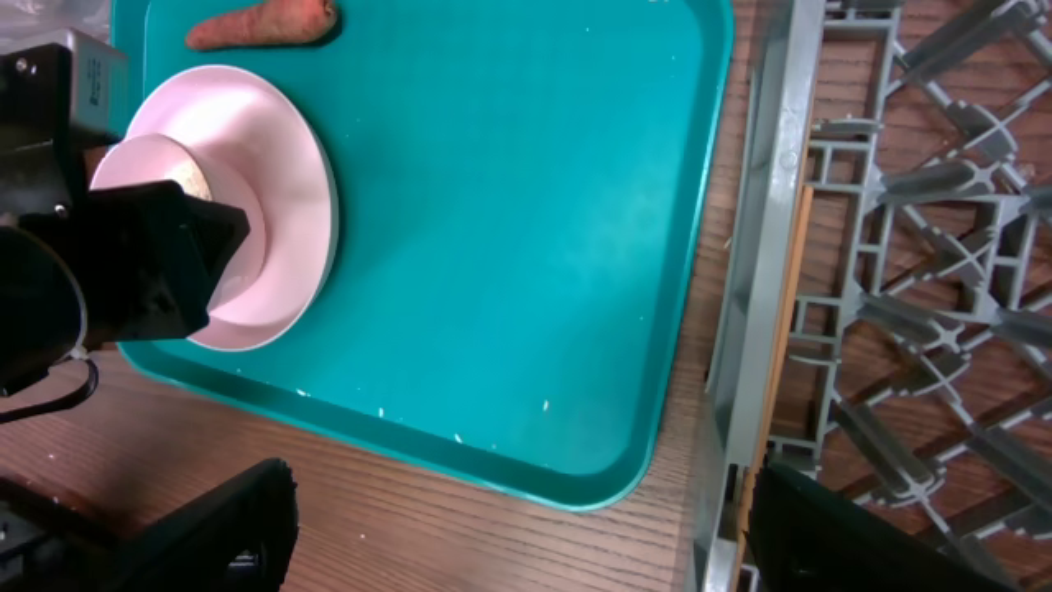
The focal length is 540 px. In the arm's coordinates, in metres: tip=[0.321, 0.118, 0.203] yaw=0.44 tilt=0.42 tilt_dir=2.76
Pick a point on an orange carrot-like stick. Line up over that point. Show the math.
Orange carrot-like stick: pixel (265, 25)
Where the gripper would land: (633, 313)
Offset right in the picture: about -0.219 m
Offset up in the picture: about 0.166 m
Picture right, in the arm's axes = (cos(yaw), sin(yaw)) = (cos(0.44), sin(0.44)) = (0.905, 0.426)
Picture up, in the arm's axes = (-sin(yaw), cos(yaw)) = (-0.426, 0.905)
Move = offset right * picture right + offset up * picture up = -0.219 * (0.905, 0.426) + 0.166 * (-0.426, 0.905) = (-0.269, 0.057) m
New position = tip + move = (0.321, 0.118) + (-0.269, 0.057) = (0.052, 0.175) m
Distance to move = sqrt((-0.269)^2 + 0.057^2) = 0.275 m
Lined up before moving (within 0.02 m)? 0.275 >= 0.02, so no
